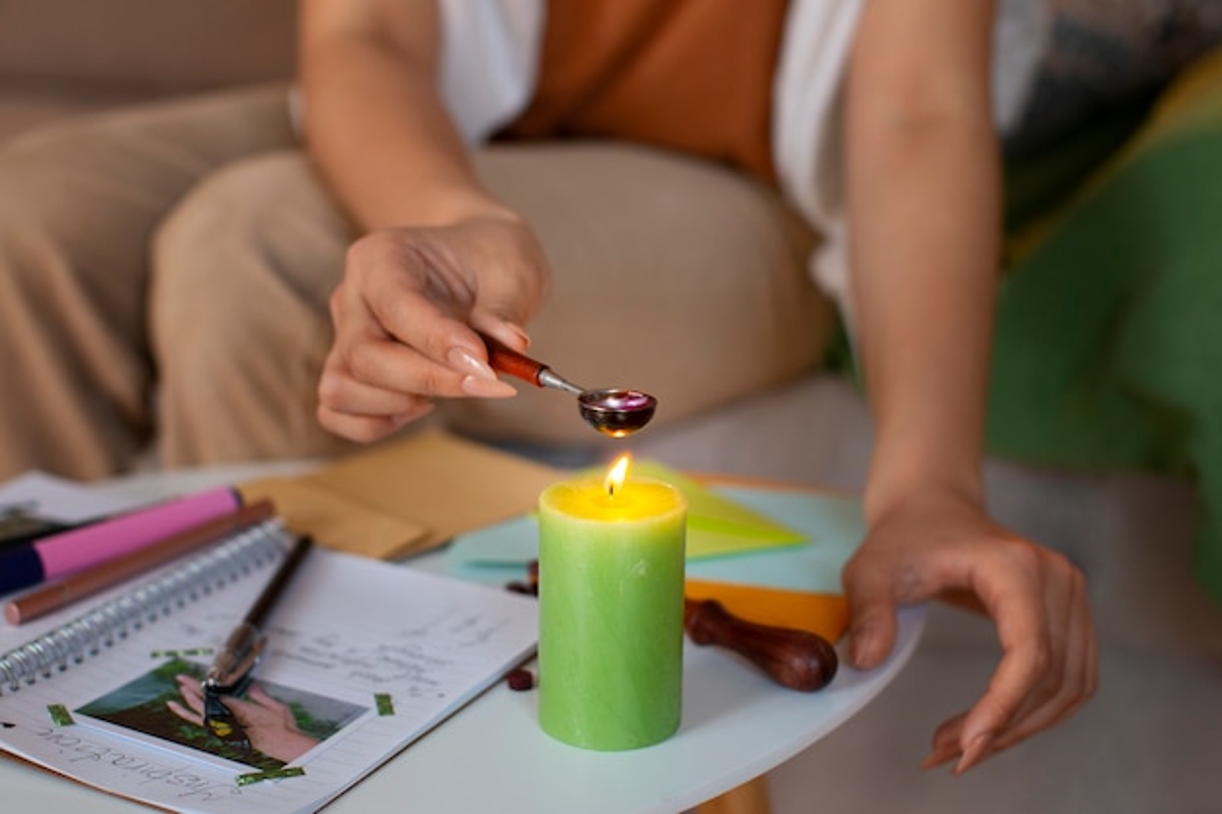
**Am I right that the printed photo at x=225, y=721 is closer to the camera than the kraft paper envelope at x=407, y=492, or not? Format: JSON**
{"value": true}

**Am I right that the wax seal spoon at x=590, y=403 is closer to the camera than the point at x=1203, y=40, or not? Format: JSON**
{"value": true}

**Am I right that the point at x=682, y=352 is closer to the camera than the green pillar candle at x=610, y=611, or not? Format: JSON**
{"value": false}

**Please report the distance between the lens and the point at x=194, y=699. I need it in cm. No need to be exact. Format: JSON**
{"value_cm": 100}

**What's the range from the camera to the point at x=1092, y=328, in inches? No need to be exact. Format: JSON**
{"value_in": 63}

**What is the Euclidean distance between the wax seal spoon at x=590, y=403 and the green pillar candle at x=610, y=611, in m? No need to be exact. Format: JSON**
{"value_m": 0.09}

